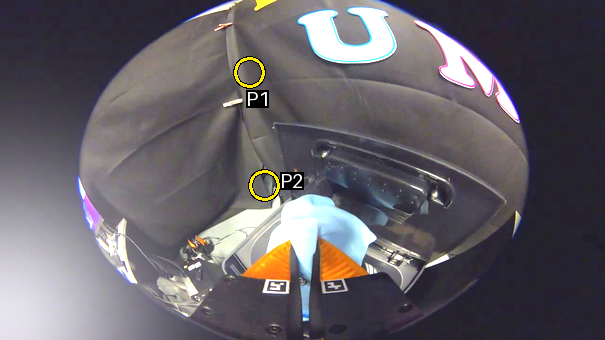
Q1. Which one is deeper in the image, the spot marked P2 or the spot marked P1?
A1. the spot marked P2

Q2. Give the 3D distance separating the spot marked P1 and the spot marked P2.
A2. 81.1 cm

